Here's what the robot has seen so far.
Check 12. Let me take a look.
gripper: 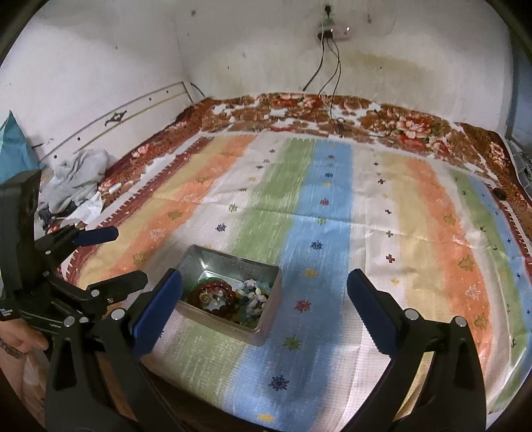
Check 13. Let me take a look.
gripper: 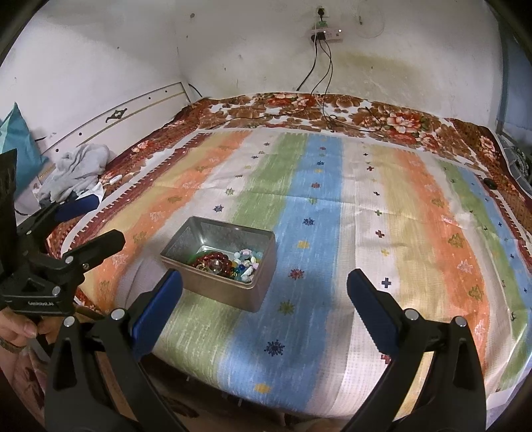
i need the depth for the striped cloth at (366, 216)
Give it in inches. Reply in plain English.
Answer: That's 14.7 inches.
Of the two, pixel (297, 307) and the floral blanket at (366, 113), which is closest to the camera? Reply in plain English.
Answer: Pixel (297, 307) is in front.
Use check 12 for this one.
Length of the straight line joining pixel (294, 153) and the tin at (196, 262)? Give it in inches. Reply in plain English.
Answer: 17.8 inches
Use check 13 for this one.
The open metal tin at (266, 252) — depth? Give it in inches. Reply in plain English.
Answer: That's 9.8 inches.
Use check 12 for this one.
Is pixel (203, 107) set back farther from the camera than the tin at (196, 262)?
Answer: yep
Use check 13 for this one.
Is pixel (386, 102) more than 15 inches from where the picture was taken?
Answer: yep
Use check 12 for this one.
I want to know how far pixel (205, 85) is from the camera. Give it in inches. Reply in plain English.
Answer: About 44.6 inches from the camera.
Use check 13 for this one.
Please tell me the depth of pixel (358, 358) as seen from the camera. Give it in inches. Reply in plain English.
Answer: 7.1 inches from the camera.
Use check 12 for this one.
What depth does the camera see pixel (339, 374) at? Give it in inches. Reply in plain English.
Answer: 7.1 inches or so.
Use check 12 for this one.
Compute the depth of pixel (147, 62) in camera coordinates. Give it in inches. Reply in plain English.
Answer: About 32.0 inches from the camera.
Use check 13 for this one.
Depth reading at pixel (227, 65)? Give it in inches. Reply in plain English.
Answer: 40.3 inches, roughly.
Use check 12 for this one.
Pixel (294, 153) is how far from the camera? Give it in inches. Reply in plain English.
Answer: It's 24.1 inches away.
